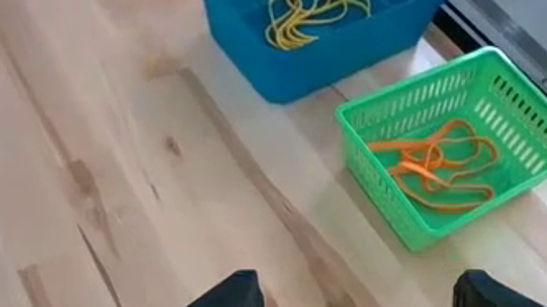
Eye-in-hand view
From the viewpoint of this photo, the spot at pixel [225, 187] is 389 mm away.
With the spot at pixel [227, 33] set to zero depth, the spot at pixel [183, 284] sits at -95 mm.
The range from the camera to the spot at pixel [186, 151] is 406 mm.
